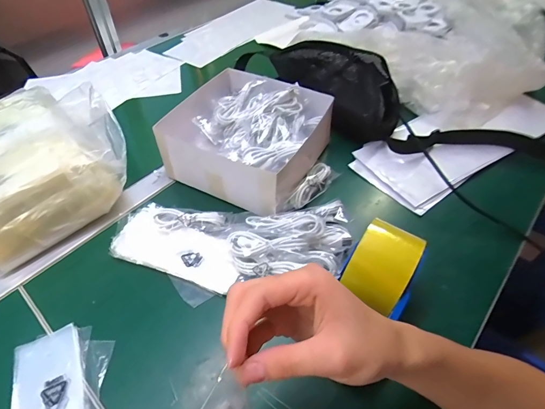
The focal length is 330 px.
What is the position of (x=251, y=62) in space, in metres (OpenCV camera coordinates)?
(-0.042, -0.283, 0.655)

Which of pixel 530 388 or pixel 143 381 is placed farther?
pixel 143 381

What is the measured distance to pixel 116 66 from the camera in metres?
0.754

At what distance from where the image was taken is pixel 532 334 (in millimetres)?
1078

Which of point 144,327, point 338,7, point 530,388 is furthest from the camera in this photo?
point 338,7

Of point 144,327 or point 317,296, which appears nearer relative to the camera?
point 317,296

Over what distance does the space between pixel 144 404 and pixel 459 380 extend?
0.288 m

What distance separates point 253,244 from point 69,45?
3.684 ft

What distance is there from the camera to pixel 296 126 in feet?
1.733

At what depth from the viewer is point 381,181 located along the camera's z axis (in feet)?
1.710

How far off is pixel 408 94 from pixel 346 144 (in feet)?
0.571

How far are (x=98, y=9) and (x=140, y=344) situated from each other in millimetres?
761

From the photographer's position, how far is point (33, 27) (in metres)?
1.037

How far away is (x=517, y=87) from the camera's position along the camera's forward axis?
0.652 meters

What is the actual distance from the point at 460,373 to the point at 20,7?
1.406 meters

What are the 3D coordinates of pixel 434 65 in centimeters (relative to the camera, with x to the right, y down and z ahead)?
(29.6, -25.6, 61.9)

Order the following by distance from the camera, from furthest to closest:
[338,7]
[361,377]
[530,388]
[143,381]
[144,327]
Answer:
[338,7]
[144,327]
[143,381]
[530,388]
[361,377]

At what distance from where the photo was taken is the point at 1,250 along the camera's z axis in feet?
1.267

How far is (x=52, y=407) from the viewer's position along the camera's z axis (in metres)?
0.319

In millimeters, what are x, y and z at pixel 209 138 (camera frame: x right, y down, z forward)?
(-103, -108, 533)

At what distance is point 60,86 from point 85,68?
7.8 centimetres

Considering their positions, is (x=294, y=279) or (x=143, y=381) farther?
(x=143, y=381)

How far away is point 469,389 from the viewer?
0.280 metres
